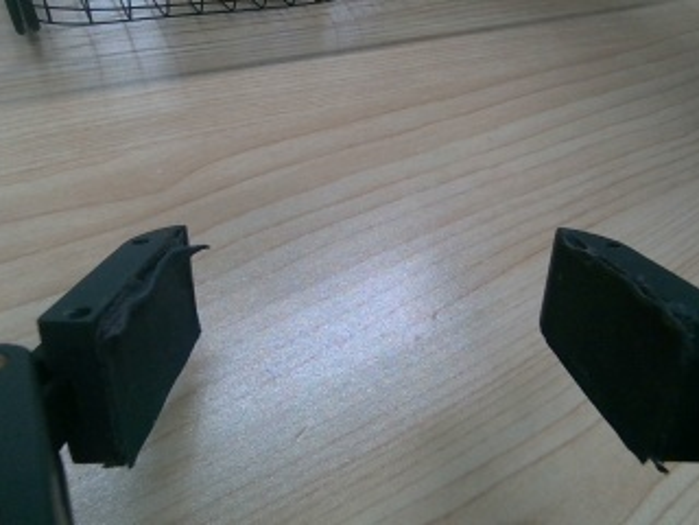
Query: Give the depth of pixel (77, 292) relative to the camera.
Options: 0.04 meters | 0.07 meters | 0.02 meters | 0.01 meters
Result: 0.07 meters
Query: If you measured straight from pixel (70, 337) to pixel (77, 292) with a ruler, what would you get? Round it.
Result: 0.01 meters
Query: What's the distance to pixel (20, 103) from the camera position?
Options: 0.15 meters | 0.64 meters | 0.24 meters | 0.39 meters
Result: 0.15 meters
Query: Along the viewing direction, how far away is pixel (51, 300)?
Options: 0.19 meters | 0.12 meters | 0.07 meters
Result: 0.12 meters
